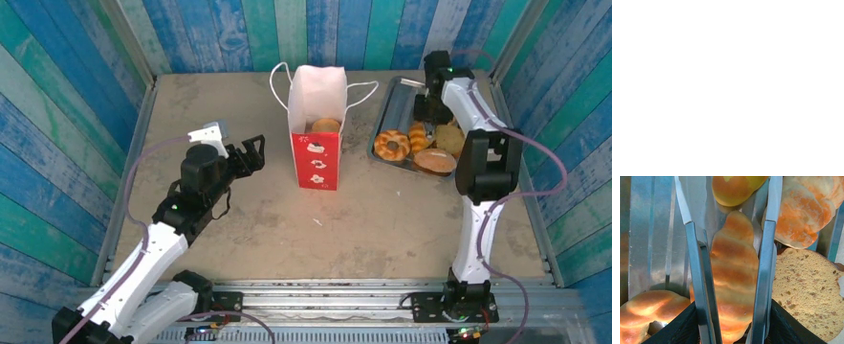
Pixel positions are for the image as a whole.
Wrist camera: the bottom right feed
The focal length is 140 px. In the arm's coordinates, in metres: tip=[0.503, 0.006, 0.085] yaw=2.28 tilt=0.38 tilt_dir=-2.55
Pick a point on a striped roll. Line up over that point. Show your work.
Striped roll: at (732, 271)
Where the gripper would land: (733, 293)
Offset right in the picture ≈ -0.001 m
Offset up in the picture ≈ 0.019 m
Picture right, in the arm's axes = (cos(yaw), sin(yaw)) = (cos(2.28), sin(2.28)) = (-0.651, 0.759)
Picture up, in the arm's axes = (-sin(yaw), cos(yaw)) = (-0.759, -0.651)
Move = offset right × picture right + offset up × picture up = -0.001 × (-0.651, 0.759) + 0.019 × (-0.759, -0.651) = (-0.014, -0.013) m
New position = tip + move = (0.503, 0.006) + (-0.014, -0.013) = (0.489, -0.007) m
Length of the move = √((-0.014)² + (-0.013)²) = 0.019 m
Already lined up (within 0.02 m)? 0.019 < 0.02, so yes
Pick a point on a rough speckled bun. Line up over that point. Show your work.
Rough speckled bun: at (809, 295)
Where the gripper would land: (733, 293)
Offset right in the picture ≈ 0.081 m
Offset up in the picture ≈ -0.012 m
Picture right, in the arm's axes = (cos(yaw), sin(yaw)) = (cos(2.28), sin(2.28)) = (-0.651, 0.759)
Picture up, in the arm's axes = (-sin(yaw), cos(yaw)) = (-0.759, -0.651)
Move = offset right × picture right + offset up × picture up = 0.081 × (-0.651, 0.759) + (-0.012) × (-0.759, -0.651) = (-0.044, 0.069) m
New position = tip + move = (0.503, 0.006) + (-0.044, 0.069) = (0.459, 0.075) m
Length of the move = √((-0.044)² + 0.069²) = 0.082 m
Already lined up (within 0.02 m)? 0.082 ≥ 0.02, so no
